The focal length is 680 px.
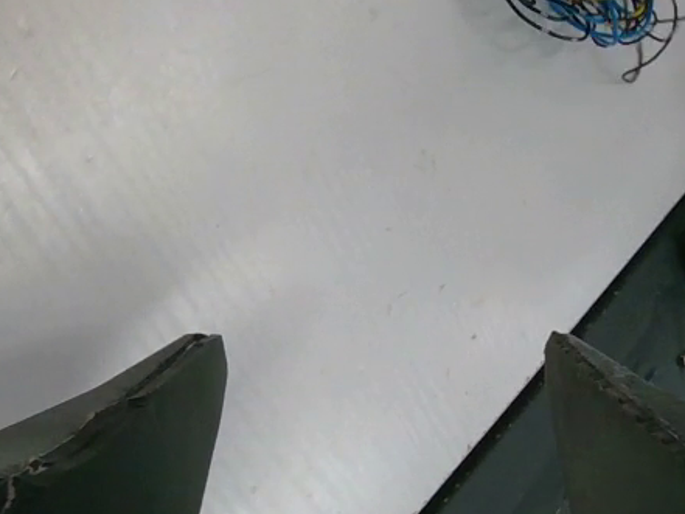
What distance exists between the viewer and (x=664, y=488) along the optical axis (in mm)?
82

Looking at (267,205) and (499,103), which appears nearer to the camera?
(267,205)

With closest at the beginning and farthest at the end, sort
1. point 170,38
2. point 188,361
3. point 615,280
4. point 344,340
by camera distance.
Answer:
point 188,361 < point 170,38 < point 344,340 < point 615,280

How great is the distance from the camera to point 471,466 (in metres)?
0.287

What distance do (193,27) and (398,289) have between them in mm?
114

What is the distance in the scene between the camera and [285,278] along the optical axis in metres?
0.219

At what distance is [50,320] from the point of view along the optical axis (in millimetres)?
177

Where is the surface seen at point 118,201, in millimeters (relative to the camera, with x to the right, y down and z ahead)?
(-61, -15, 186)

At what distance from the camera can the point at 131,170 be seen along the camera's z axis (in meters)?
0.187

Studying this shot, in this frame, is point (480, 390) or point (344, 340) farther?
point (480, 390)

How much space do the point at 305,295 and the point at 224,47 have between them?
8.2cm

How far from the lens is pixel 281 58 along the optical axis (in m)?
0.213

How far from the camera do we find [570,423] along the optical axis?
0.409 ft

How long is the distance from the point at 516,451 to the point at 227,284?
170 millimetres

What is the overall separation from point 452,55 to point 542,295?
0.118 m

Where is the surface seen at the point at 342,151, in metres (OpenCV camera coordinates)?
(0.000, -0.036, 0.229)

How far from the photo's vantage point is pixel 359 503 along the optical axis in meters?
0.245

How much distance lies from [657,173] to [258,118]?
0.250 metres

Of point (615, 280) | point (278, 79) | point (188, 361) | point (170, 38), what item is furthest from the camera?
point (615, 280)

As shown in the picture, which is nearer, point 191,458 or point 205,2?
point 191,458

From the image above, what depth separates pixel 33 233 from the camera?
0.569ft

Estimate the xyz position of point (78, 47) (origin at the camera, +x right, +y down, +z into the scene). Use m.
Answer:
(-0.068, -0.054, 0.177)

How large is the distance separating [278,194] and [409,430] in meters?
0.107
